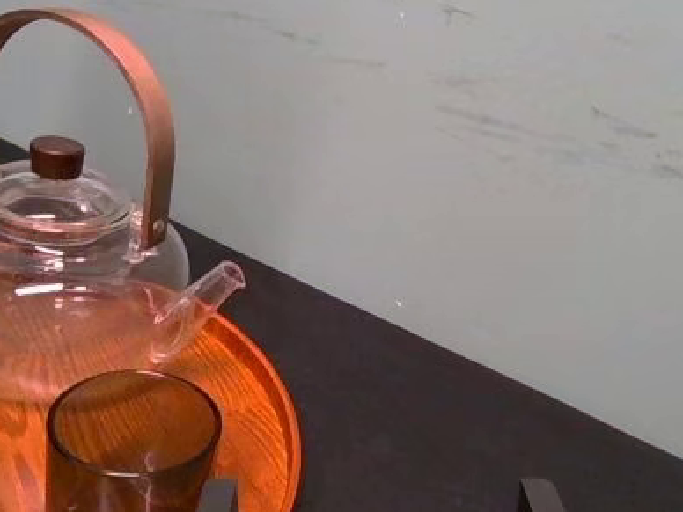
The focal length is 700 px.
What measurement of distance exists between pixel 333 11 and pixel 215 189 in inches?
7.13

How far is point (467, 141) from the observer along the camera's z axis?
469mm

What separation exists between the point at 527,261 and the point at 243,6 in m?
0.288

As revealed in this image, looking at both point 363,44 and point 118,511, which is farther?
point 363,44

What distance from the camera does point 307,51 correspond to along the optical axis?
1.701 ft

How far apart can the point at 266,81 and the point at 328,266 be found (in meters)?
0.150

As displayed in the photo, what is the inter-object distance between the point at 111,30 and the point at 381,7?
0.704 feet

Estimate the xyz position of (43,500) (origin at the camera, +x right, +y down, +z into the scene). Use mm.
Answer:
(-129, 106, 295)

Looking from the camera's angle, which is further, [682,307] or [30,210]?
[682,307]

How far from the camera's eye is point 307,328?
1.601 feet

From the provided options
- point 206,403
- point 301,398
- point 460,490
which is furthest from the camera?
point 301,398

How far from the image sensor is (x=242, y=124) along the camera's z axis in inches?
22.19

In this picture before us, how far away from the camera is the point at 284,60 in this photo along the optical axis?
0.530 meters

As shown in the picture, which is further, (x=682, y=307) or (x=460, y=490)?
(x=682, y=307)

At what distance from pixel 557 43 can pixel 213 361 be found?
0.285 meters

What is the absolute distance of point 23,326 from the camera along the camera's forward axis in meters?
0.331

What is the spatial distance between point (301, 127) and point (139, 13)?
0.611ft

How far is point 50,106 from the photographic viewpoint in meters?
0.684

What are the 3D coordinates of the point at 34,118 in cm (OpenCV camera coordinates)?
(-30.5, -13.6, 70.0)

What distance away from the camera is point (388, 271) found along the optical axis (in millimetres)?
522

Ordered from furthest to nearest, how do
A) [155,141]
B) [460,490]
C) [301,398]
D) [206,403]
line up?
[301,398]
[460,490]
[155,141]
[206,403]

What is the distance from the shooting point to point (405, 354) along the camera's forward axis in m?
0.479

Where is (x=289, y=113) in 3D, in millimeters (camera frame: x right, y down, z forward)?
(-39, -109, 538)
